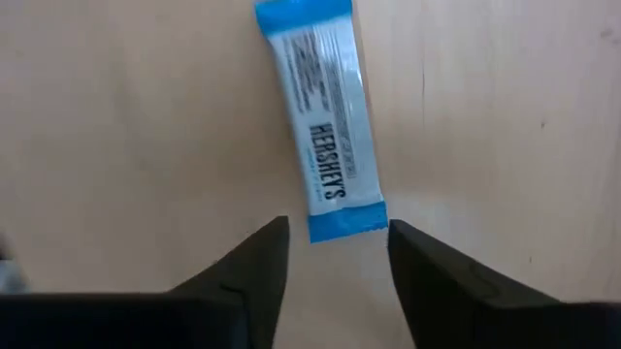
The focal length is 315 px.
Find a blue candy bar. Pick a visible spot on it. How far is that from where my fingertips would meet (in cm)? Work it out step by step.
Where the fingertips would meet: pixel (344, 230), depth ≈ 10.9 cm
Blue candy bar: pixel (325, 120), depth ≈ 11.8 cm
Forward = object depth - fingertip depth = 11.8 - 10.9 = 0.9 cm
Right of the fingertips ≈ -0.6 cm
Down from the fingertips ≈ -3.9 cm
Straight-line distance = √(forward² + right² + down²) = √(0.9² + (-0.6)² + (-3.9)²) = 4.0 cm
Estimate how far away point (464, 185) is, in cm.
13.2
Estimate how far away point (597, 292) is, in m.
0.140
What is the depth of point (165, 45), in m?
0.125
